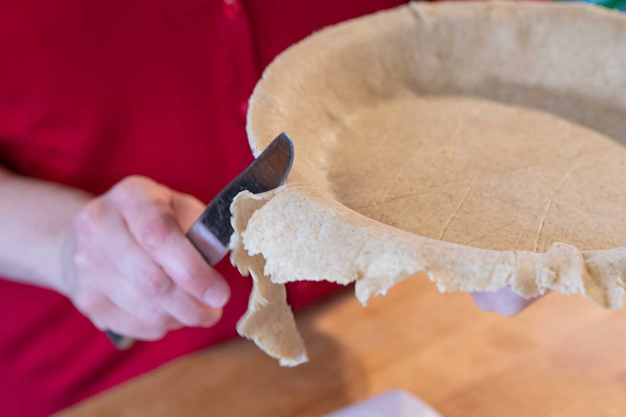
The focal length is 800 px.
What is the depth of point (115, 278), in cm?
61.3
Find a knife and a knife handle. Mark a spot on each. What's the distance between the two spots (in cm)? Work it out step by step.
Knife: at (220, 208), depth ≈ 49.5 cm
Knife handle: at (204, 250), depth ≈ 55.3 cm
Gap in the image plane ≈ 3.4 cm
Depth gap = 55.3 - 49.5 = 5.8 cm
Total distance = √(gap in the image plane² + depth gap²) = √(3.4² + 5.8²) = 6.7 cm
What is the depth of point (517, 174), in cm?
49.4
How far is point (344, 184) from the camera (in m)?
0.492
